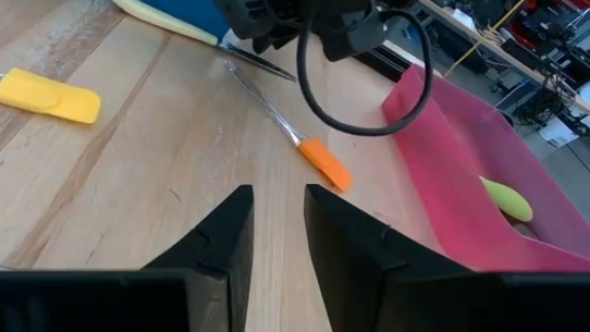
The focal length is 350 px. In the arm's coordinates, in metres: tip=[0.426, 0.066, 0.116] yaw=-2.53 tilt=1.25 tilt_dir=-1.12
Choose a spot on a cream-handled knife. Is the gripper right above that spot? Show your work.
Cream-handled knife: pixel (166, 15)
Spot straight below the gripper: (161, 331)
Error right in the picture ≈ -0.058 m
Error up in the picture ≈ 0.271 m
Picture right, in the arm's axes = (cos(yaw), sin(yaw)) = (cos(-2.53), sin(-2.53)) = (-0.819, -0.574)
Picture up, in the arm's axes = (-sin(yaw), cos(yaw)) = (0.574, -0.819)
Move = error right · picture right + error up · picture up = -0.058 · (-0.819, -0.574) + 0.271 · (0.574, -0.819) = (0.203, -0.189) m
New position = tip + move = (0.426, 0.066) + (0.203, -0.189) = (0.629, -0.123) m
Distance to move = √(0.203² + (-0.189)²) = 0.277 m
Lined up (within 0.02 m)? 0.277 ≥ 0.02, so no
